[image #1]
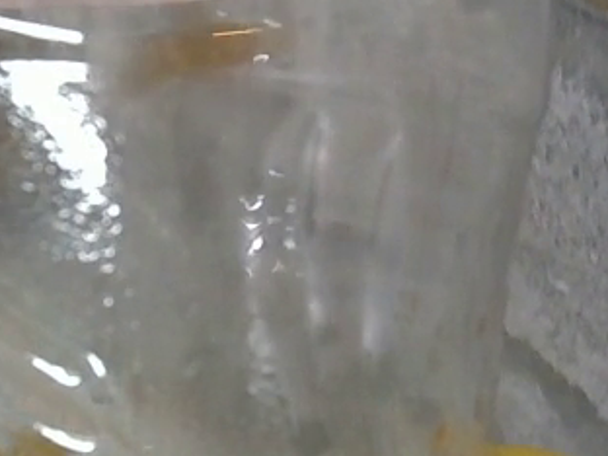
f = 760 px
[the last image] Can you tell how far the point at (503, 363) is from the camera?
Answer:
about 16 centimeters
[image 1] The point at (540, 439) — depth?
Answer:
about 16 centimeters
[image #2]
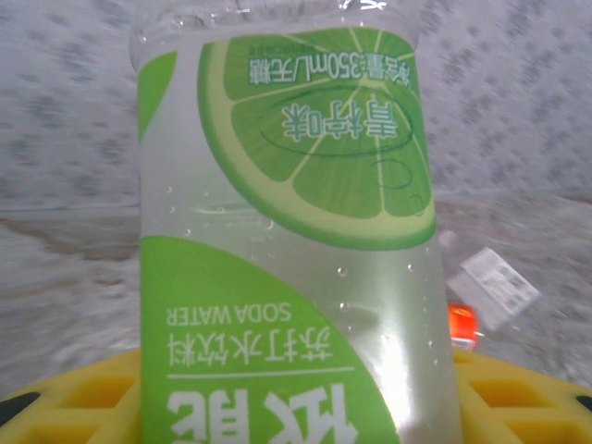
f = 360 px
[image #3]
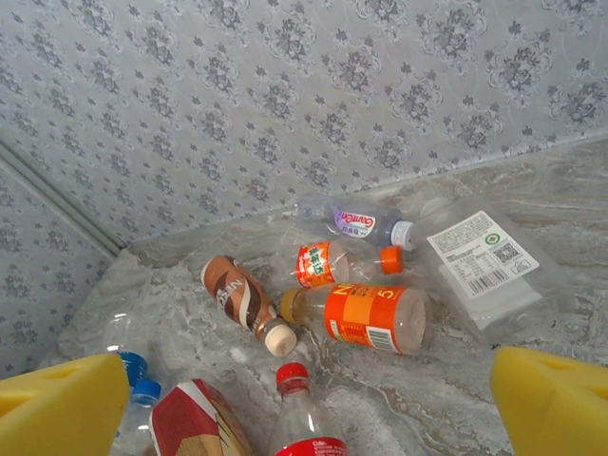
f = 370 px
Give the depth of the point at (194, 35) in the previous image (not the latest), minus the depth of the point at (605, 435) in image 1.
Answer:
-9 centimeters
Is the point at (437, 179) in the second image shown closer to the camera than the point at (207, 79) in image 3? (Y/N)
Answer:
N
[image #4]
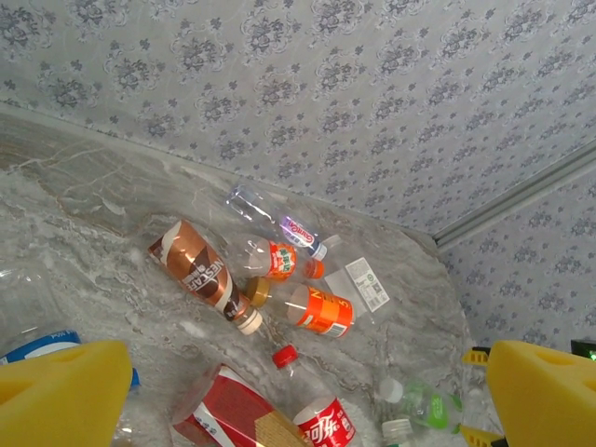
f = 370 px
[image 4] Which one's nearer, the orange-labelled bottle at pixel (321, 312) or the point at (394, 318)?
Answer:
the orange-labelled bottle at pixel (321, 312)
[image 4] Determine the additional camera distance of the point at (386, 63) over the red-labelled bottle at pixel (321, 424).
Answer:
about 9 centimeters
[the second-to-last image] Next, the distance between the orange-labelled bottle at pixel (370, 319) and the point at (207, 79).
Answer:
about 39 centimeters
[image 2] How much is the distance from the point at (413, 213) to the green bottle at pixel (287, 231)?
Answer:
about 2 centimeters
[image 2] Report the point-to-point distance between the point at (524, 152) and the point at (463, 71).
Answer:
about 23 centimeters
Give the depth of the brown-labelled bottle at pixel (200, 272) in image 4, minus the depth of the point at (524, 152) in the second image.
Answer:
-19 centimeters
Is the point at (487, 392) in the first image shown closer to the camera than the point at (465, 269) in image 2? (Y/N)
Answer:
Y
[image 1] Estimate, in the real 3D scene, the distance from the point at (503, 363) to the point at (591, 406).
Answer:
about 2 centimeters
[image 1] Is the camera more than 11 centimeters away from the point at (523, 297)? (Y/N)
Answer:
Y
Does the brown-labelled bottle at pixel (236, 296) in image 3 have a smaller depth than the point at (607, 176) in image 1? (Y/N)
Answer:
N
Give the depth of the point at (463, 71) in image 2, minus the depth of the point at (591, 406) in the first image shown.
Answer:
32 centimeters
